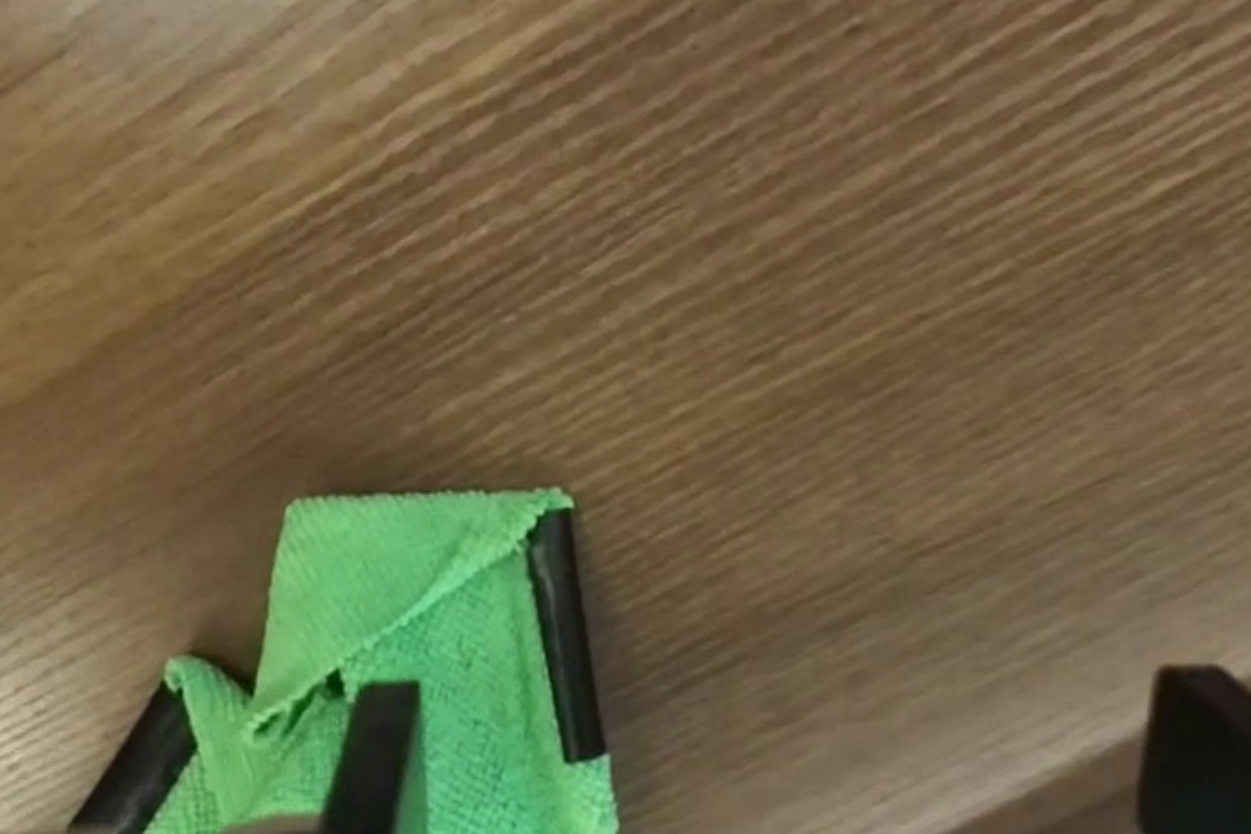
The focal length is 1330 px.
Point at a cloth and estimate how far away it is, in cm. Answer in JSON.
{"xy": [400, 596], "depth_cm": 24.6}
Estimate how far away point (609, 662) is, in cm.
27.3
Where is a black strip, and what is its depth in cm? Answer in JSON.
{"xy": [554, 533], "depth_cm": 25.4}
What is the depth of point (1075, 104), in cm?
22.7
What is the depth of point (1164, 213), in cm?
23.3
